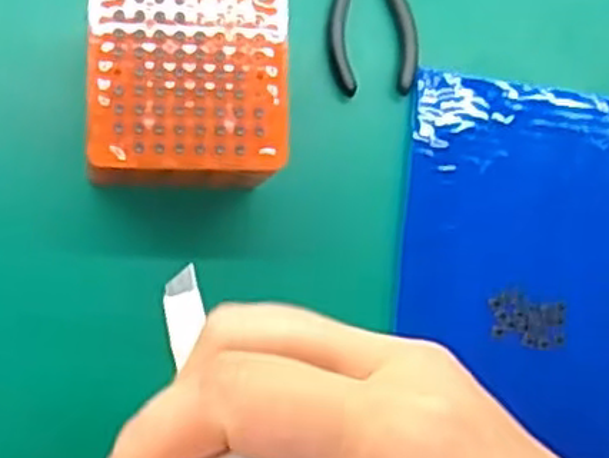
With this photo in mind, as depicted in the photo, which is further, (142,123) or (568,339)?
(568,339)

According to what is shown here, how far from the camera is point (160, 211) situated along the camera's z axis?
46.1cm

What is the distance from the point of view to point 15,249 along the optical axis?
0.443 m

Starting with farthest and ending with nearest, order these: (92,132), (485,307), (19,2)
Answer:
(485,307) > (19,2) > (92,132)

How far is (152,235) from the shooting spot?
1.509 feet

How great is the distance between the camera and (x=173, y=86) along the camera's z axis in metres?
0.401

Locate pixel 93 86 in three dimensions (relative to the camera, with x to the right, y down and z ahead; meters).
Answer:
(-0.093, -0.063, 0.394)

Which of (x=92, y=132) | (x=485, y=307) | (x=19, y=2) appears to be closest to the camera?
(x=92, y=132)

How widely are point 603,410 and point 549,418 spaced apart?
3.0 cm

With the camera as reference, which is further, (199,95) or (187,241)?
(187,241)

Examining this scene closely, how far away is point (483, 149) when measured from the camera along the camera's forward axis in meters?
0.500

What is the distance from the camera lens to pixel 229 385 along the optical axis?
174 mm

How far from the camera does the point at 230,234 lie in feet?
1.527

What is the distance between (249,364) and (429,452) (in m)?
0.038

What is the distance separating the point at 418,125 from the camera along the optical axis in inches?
19.16

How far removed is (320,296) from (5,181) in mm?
169

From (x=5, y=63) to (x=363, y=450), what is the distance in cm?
33.7

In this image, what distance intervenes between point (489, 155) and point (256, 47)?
0.157 meters

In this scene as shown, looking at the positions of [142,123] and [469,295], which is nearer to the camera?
[142,123]

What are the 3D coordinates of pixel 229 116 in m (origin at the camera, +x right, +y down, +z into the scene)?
(-0.034, -0.050, 0.405)

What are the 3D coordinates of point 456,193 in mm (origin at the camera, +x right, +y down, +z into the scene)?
(80, -19, 492)

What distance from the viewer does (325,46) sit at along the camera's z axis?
482 mm

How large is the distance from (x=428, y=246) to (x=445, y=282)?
0.021 meters
